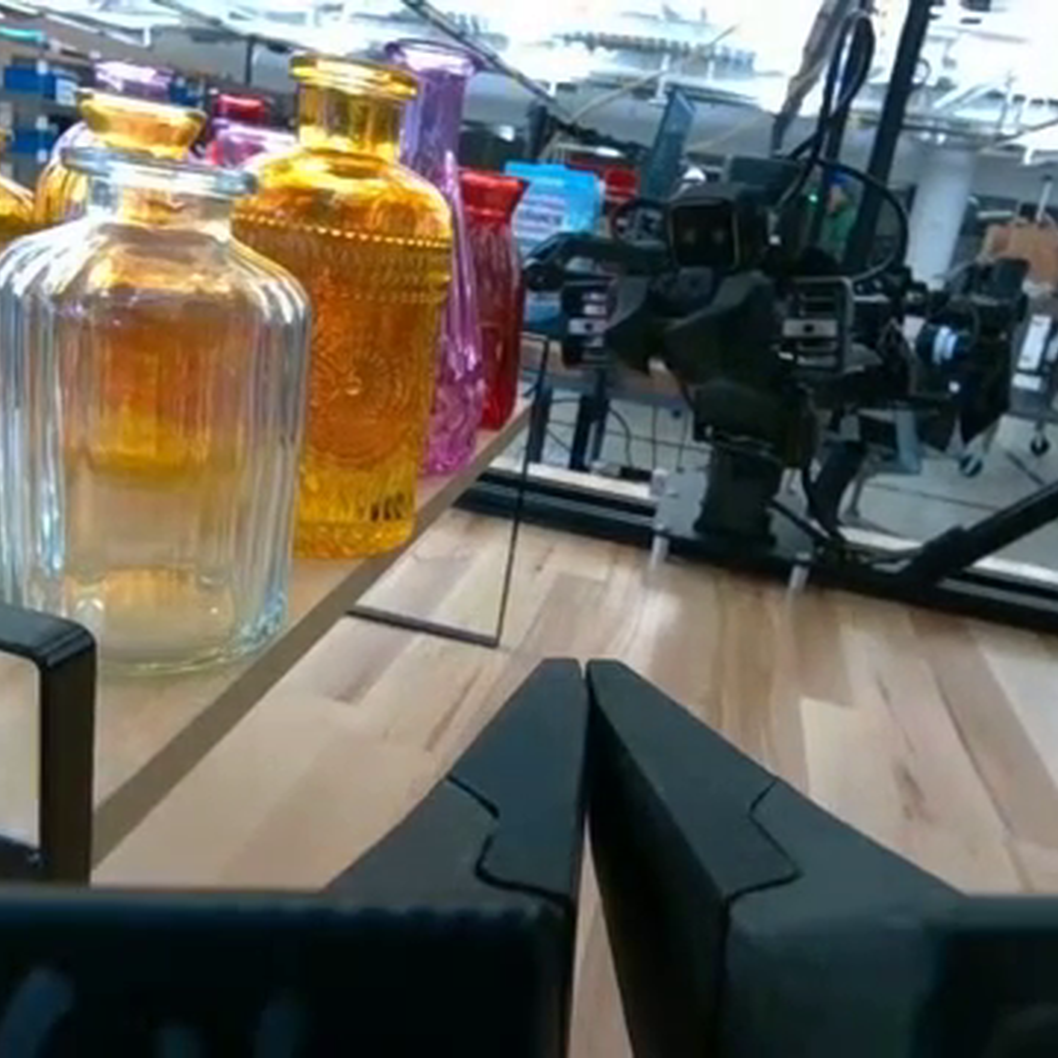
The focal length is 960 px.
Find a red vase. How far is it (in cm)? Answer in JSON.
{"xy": [489, 192], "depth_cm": 40.8}
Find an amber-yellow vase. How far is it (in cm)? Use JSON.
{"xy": [345, 218], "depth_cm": 23.6}
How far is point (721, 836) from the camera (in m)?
0.066
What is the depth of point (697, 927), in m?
0.065
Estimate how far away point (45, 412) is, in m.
0.175
